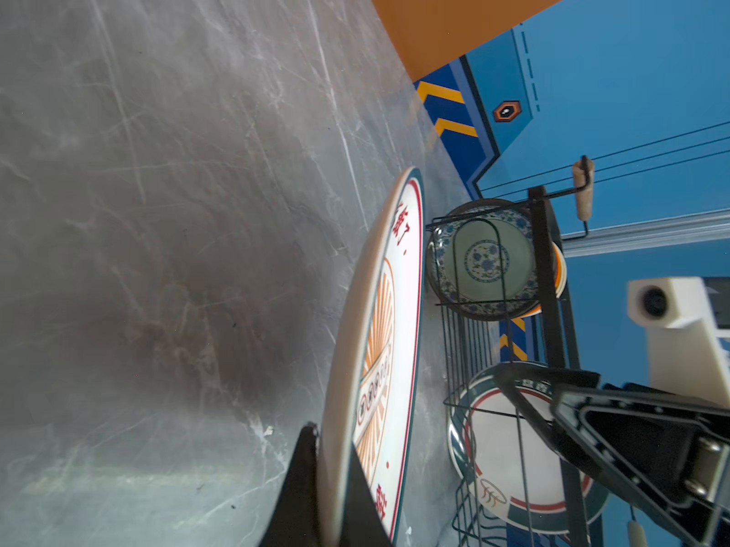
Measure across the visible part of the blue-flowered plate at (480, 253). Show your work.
True span ~ 13.1 cm
Opposite edges: (475, 217), (486, 320)
Span in the image = sqrt((486 - 475)**2 + (320 - 217)**2) = 104 px
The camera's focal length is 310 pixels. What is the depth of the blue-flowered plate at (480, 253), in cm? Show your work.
Distance = focal length * true span / span in the image = 310 * 13.1 / 104 = 39.0 cm
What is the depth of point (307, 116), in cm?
28.5
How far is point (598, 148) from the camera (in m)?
0.581
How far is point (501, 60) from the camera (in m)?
0.483
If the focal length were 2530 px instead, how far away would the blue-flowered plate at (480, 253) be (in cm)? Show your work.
Distance = focal length * true span / span in the image = 2530 * 13.1 / 104 = 318.7 cm
